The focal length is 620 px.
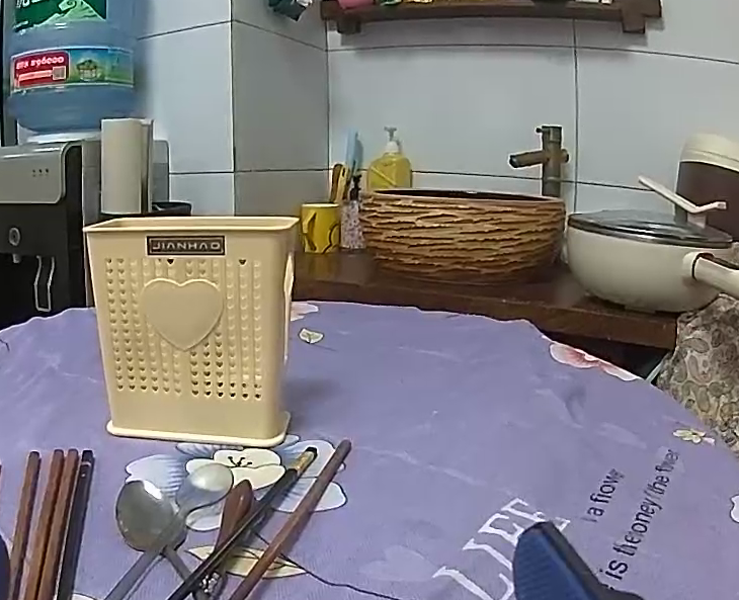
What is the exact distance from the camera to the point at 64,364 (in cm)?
56.2

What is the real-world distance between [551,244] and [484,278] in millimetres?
141

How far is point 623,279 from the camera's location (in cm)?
87.7

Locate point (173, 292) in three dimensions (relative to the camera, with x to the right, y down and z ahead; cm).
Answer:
(-13.1, -0.6, 40.4)

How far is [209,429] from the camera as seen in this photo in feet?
1.415

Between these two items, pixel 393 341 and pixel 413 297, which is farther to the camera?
pixel 413 297

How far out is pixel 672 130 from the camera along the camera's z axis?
120.8 cm

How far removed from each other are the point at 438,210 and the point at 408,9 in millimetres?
586

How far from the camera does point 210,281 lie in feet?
1.321

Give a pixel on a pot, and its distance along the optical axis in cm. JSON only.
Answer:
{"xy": [644, 264], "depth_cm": 84.8}

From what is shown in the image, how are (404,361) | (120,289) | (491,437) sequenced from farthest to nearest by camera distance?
(404,361) → (491,437) → (120,289)

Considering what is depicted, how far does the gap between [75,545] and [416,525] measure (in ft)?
0.619

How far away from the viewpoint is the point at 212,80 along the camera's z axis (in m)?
1.139

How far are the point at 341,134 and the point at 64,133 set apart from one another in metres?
0.674

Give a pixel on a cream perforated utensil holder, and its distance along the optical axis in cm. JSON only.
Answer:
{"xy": [192, 325], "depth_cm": 41.0}

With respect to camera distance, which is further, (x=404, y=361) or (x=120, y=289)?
(x=404, y=361)

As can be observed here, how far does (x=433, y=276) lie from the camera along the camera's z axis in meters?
1.051

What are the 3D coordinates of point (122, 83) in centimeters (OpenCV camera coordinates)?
(-46.5, -43.4, 109.9)

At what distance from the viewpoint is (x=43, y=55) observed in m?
0.977

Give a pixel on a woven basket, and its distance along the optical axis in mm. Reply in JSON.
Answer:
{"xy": [461, 234], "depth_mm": 997}

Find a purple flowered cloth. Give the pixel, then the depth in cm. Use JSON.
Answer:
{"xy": [461, 461], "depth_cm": 41.0}
